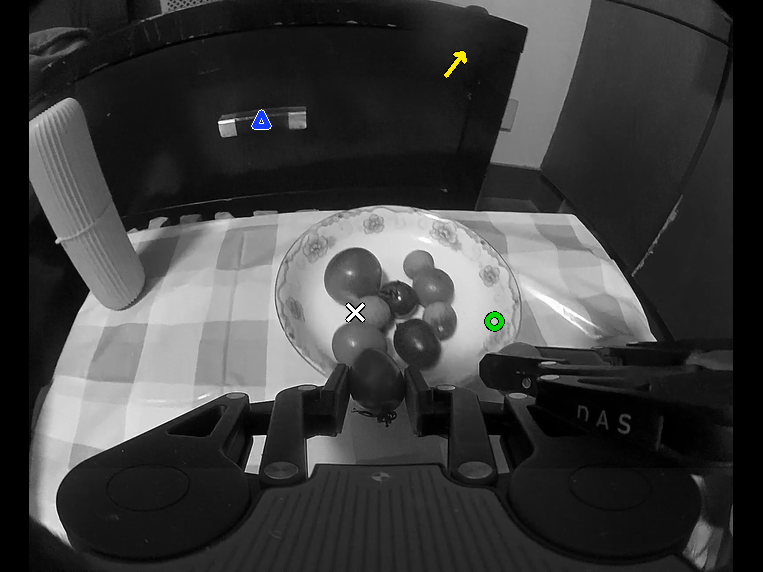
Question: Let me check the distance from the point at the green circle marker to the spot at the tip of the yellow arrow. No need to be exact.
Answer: 28 cm.

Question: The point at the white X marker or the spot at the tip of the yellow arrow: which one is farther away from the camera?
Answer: The spot at the tip of the yellow arrow.

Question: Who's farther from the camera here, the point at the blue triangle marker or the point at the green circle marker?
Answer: The point at the blue triangle marker.

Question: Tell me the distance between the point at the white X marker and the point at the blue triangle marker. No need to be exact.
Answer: 22 cm.

